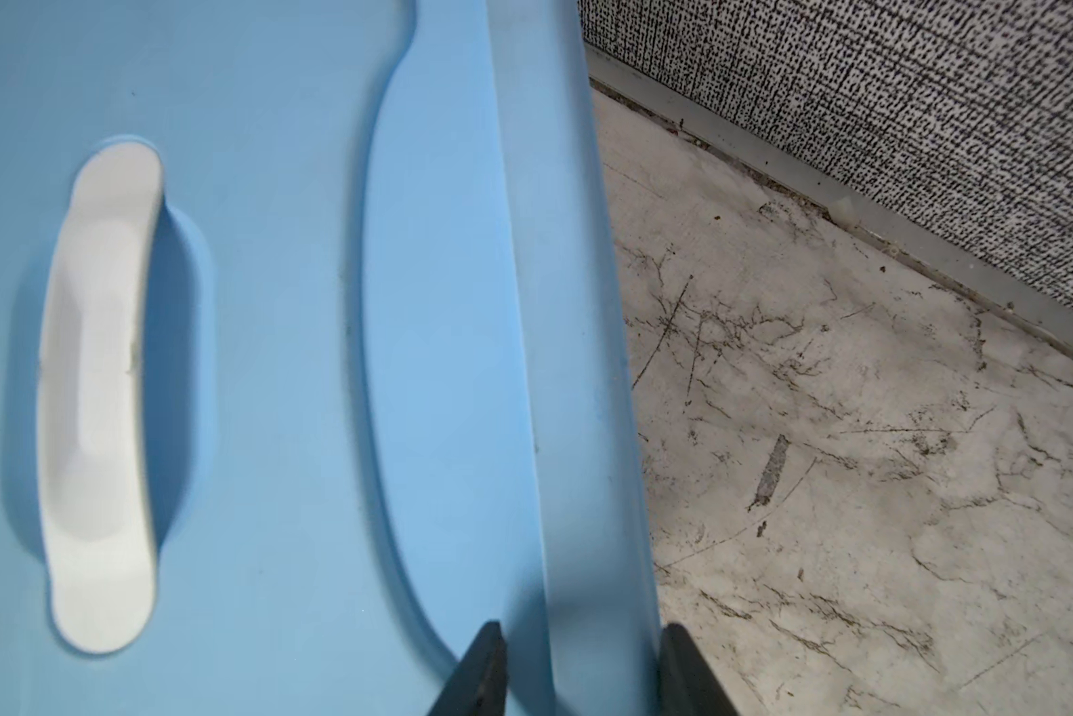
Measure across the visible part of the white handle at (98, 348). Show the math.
Actual size ≈ 13.4 cm
Edges: (94, 652), (102, 150)
Size in pixels = √((102 - 94)² + (652 - 150)²) = 502 px
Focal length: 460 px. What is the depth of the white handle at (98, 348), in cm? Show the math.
Distance from the camera = focal length × actual size / size in pixels = 460 × 13.4 / 502 = 12.3 cm
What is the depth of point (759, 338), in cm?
28.1
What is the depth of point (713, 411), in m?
0.28
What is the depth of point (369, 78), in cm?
12.7
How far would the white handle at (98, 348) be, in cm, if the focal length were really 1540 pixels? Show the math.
Distance from the camera = focal length × actual size / size in pixels = 1540 × 13.4 / 502 = 41.1 cm
